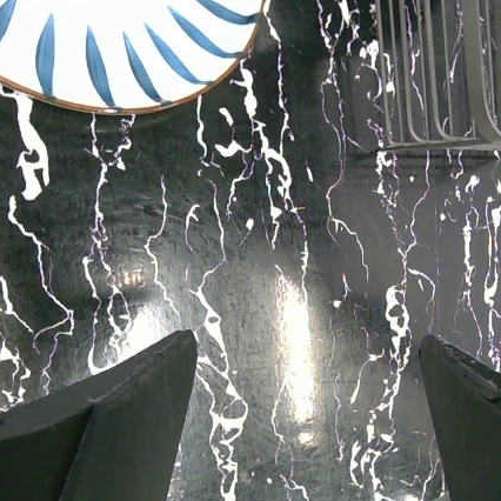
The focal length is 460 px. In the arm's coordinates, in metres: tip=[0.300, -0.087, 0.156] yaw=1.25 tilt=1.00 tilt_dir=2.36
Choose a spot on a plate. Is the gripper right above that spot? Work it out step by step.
Plate: pixel (92, 55)
Spot straight below the gripper: (167, 314)
Offset right in the picture ≈ -0.044 m
Offset up in the picture ≈ 0.135 m
Picture right, in the arm's axes = (cos(yaw), sin(yaw)) = (cos(1.25), sin(1.25)) = (0.315, 0.949)
Picture up, in the arm's axes = (-sin(yaw), cos(yaw)) = (-0.949, 0.315)
Move = offset right × picture right + offset up × picture up = -0.044 × (0.315, 0.949) + 0.135 × (-0.949, 0.315) = (-0.142, 0.001) m
Target = tip + move = (0.300, -0.087) + (-0.142, 0.001) = (0.158, -0.086) m
Distance to move = √((-0.142)² + 0.001²) = 0.142 m
Lined up (within 0.02 m)? 0.142 ≥ 0.02, so no
